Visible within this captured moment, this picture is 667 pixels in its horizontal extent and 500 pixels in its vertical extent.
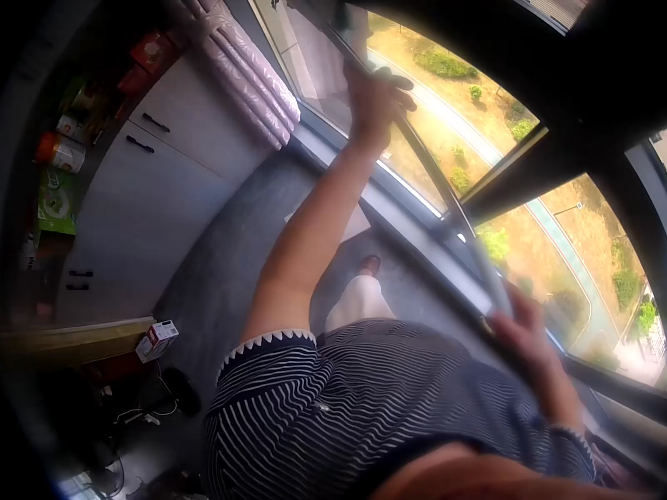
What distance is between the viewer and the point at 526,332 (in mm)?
229

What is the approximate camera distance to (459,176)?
29.643 ft

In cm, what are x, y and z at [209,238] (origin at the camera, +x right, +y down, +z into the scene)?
(-71.5, -6.3, 135.9)

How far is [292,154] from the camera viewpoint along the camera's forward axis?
1.355 m

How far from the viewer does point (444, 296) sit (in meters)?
1.174

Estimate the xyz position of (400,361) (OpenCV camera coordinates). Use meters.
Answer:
(0.066, 0.115, 0.241)

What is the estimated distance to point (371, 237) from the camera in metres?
1.201

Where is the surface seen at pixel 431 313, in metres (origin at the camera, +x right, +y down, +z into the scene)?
(0.480, 0.320, 1.187)

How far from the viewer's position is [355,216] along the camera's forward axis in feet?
3.165

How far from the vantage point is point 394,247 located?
3.926ft

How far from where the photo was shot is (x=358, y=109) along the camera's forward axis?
25.4 cm

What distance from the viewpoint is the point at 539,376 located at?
22.9 cm
